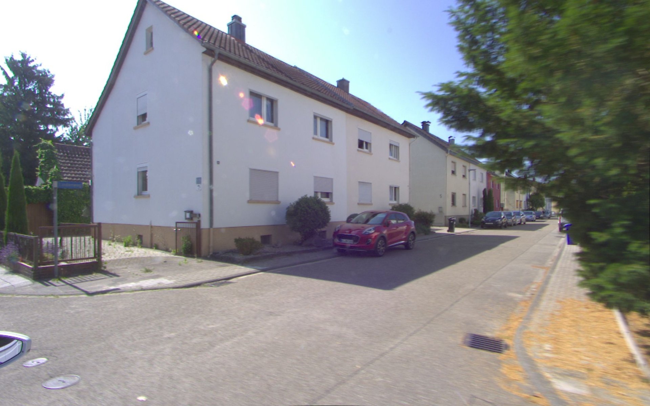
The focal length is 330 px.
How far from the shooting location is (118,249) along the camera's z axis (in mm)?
12309

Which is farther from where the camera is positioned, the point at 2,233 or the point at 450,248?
the point at 450,248

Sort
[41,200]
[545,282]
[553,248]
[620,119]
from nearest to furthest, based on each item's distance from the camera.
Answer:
1. [620,119]
2. [545,282]
3. [553,248]
4. [41,200]

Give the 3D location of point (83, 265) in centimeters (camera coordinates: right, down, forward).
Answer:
(-590, 132, 809)

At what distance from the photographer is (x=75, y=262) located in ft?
29.8

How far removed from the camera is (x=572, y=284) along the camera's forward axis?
7.14m

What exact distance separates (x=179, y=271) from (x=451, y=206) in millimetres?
27237

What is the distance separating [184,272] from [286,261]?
3.06 m

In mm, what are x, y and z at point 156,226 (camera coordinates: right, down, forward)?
(-6376, 624, 12532)

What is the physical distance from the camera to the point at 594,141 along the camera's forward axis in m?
3.05

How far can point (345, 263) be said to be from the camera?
33.4ft

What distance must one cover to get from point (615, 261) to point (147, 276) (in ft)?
27.7

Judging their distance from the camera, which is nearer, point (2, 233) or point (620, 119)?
point (620, 119)

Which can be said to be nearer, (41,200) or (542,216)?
(41,200)

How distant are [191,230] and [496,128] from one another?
973cm

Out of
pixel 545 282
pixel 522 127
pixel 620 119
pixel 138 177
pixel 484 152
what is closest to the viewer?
pixel 620 119

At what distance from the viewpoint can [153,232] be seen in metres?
12.5

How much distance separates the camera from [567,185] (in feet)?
13.6

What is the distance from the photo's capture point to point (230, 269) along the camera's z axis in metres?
8.81

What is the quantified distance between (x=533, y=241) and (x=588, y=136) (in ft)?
56.0

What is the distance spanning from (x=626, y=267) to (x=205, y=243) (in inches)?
398

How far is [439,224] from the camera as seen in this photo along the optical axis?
29824mm

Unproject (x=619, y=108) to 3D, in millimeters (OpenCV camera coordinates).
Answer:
(2497, -825, 2828)
